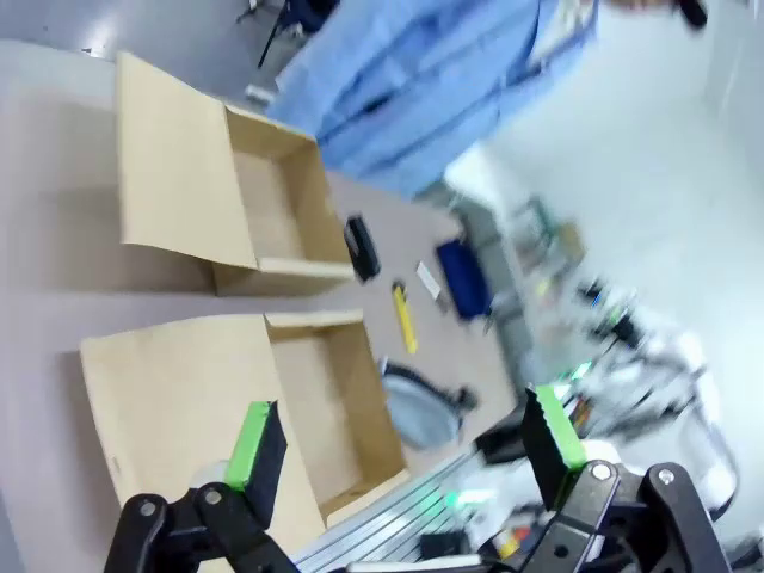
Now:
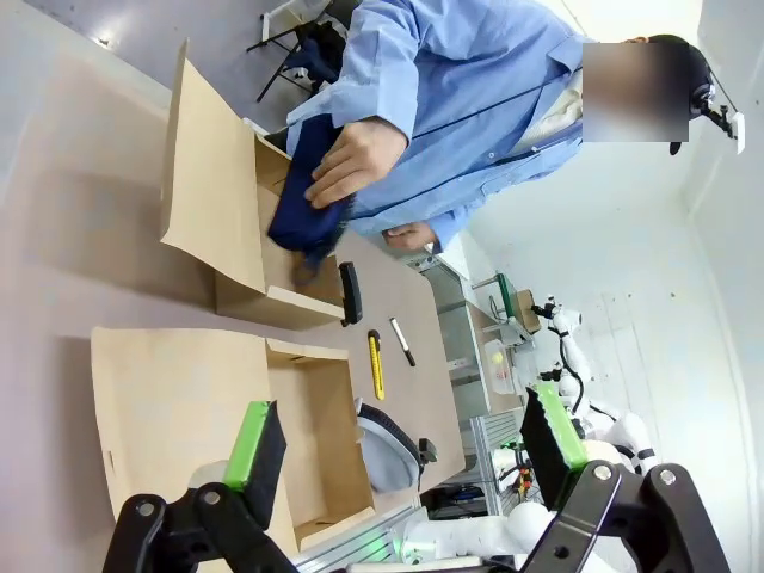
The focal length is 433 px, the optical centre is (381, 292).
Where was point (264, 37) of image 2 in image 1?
[252, 4]
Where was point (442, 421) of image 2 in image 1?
[483, 365]
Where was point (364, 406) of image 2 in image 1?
[389, 365]
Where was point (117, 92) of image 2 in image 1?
[80, 101]
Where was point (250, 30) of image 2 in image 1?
[237, 2]
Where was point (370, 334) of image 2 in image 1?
[395, 284]
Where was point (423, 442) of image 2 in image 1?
[463, 390]
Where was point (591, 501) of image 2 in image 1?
on the gripper
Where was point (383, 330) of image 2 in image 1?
[409, 277]
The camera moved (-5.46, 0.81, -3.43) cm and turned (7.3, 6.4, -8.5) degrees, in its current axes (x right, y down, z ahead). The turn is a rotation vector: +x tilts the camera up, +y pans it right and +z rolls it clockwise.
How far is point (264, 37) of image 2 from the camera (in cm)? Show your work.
Match in image 1: (252, 4)
Lens distortion: too large to triangulate
Estimated depth: about 230.9 cm
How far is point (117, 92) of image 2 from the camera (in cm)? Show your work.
Match in image 1: (80, 101)
Lens distortion: too large to triangulate
Estimated depth: about 43.9 cm
